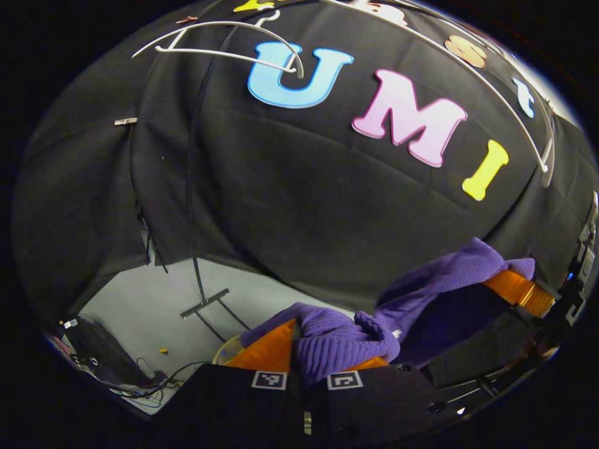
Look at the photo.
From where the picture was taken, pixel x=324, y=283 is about 103.9 cm away.
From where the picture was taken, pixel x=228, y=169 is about 74.6 cm away.
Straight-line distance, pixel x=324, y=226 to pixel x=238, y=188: 40.2 cm.
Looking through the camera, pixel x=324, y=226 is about 81.9 cm away.
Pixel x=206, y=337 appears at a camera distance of 73.9 cm.
